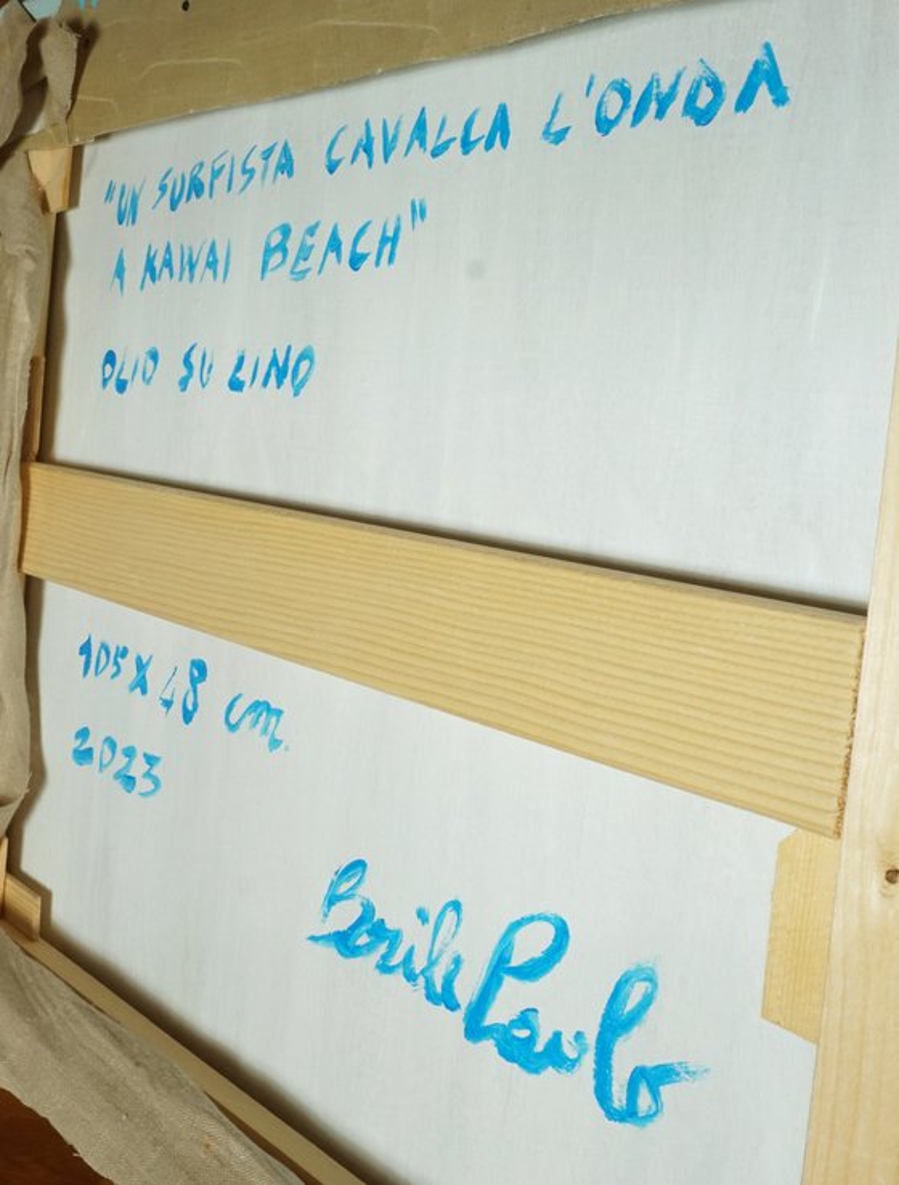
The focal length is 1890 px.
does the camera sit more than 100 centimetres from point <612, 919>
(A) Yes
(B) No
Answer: (B)
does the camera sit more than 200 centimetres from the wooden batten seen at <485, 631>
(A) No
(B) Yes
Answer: (A)
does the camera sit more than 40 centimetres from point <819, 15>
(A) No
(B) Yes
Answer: (B)
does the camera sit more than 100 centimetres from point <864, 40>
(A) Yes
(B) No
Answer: (B)
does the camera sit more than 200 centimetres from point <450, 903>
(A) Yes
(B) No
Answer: (B)
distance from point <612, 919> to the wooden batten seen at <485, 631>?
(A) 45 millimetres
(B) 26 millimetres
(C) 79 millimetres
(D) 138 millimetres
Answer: (D)
